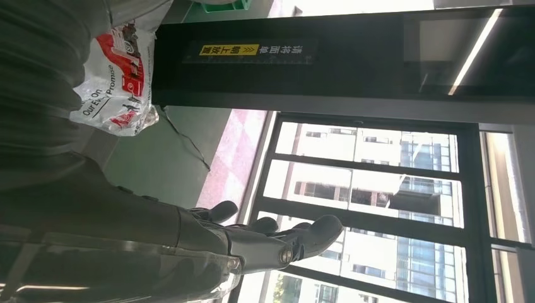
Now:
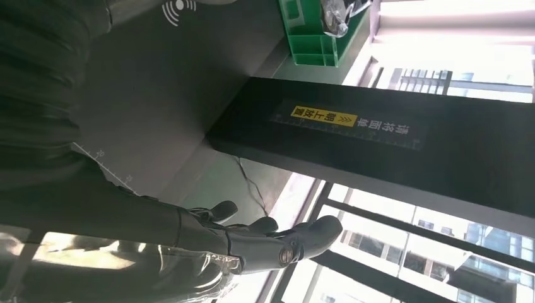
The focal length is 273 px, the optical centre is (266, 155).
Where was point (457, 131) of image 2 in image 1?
[339, 43]
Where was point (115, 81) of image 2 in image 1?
out of view
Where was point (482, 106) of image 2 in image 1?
[358, 19]
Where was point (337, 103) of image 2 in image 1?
[239, 36]
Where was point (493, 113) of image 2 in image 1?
[365, 24]
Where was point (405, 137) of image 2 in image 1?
[300, 56]
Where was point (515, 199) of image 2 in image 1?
[380, 87]
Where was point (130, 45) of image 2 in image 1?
out of view
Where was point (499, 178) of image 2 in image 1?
[370, 74]
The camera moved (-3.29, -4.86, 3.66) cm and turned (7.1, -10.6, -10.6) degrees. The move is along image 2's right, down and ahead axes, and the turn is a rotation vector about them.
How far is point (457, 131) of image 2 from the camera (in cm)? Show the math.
Same point in image 1: (339, 43)
Lens distortion: small
Corrected for the turn = (339, 43) rotated by (-7.1, 10.6, 10.6) degrees = (410, 94)
Disparity in x = 410 - 457 = -47 px
Pixels from centre = 410 - 266 = 144 px
Depth = (focal length * move right - pixels from centre * move ahead) / disparity = (273 * (-3.29) - 144 * 3.66) / (-47) = (-898.17 - 527.04) / (-47) = -1425.21 / (-47) = 30.3 cm
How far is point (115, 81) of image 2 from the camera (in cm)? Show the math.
Same point in image 1: out of view, so can't triangulate
Estimated depth: about 29.5 cm
